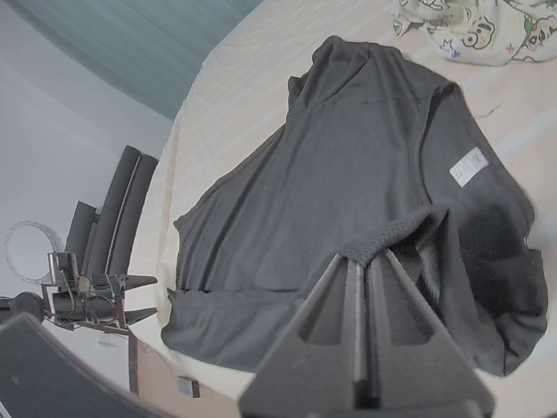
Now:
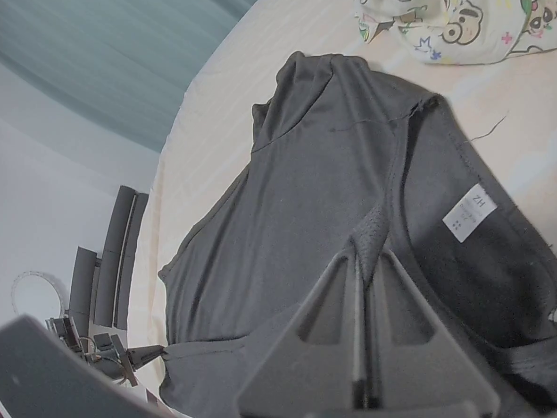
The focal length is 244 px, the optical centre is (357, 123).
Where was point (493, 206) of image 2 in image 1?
[486, 162]
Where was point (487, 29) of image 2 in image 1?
[496, 40]
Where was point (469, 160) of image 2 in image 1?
[472, 131]
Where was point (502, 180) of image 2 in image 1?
[494, 147]
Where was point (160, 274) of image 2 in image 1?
[175, 223]
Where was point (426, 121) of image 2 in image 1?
[443, 101]
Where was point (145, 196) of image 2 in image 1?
[150, 157]
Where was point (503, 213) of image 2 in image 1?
[493, 168]
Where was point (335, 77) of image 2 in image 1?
[371, 61]
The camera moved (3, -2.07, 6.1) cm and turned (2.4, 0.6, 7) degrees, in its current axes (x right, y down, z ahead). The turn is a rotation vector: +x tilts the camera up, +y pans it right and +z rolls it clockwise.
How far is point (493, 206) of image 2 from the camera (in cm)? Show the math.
Same point in image 1: (486, 162)
Lens distortion: too large to triangulate
Estimated depth ~ 12.8 cm
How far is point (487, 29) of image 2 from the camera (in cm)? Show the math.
Same point in image 1: (496, 40)
Lens distortion: too large to triangulate
Estimated depth ~ 16.1 cm
